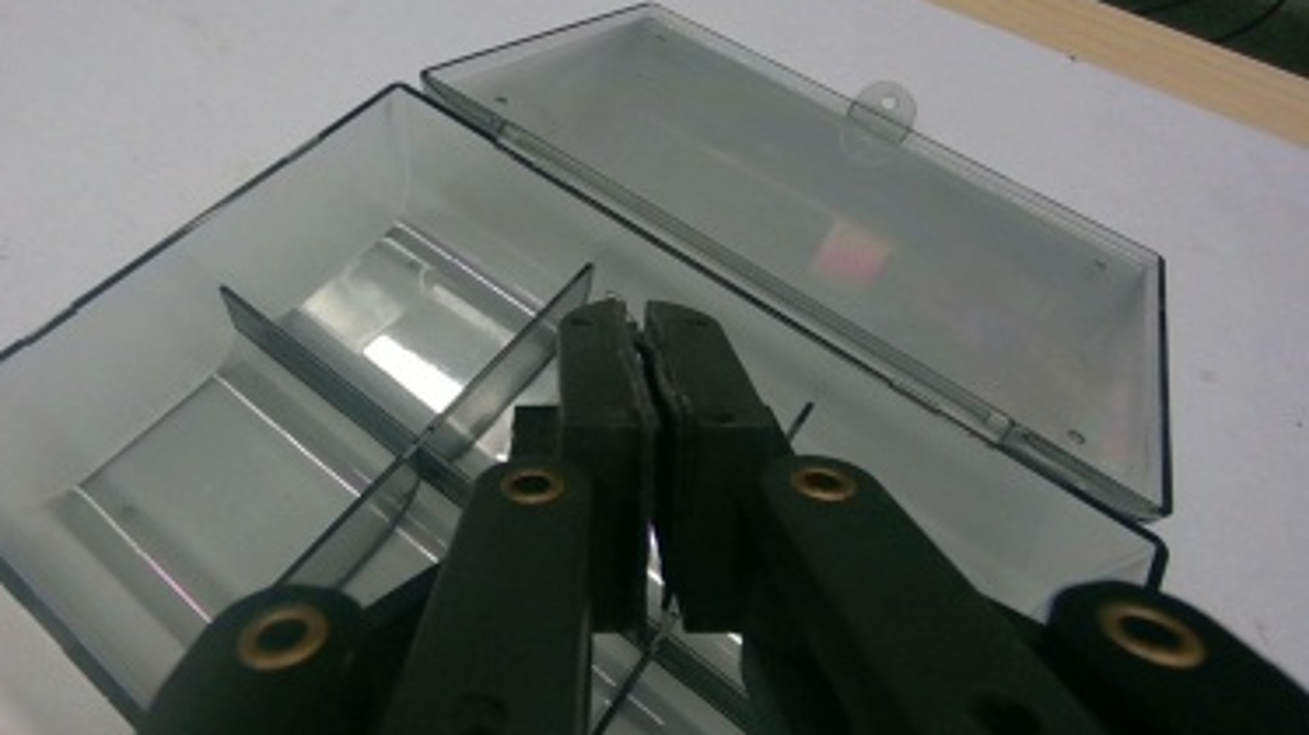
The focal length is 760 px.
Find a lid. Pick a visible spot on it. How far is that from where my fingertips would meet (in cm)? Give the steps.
Where the fingertips would meet: pixel (625, 380), depth: about 11.2 cm
Lid: pixel (967, 288), depth: about 22.3 cm
Forward = object depth - fingertip depth = 22.3 - 11.2 = 11.1 cm
Right of the fingertips: about 11.0 cm
Down from the fingertips: about -1.9 cm
Total distance = sqrt(forward^2 + right^2 + down^2) = sqrt(11.1^2 + 11.0^2 + (-1.9)^2) = 15.7 cm
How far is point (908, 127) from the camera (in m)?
0.25
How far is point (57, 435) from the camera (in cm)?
15.6
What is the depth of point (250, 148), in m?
0.23
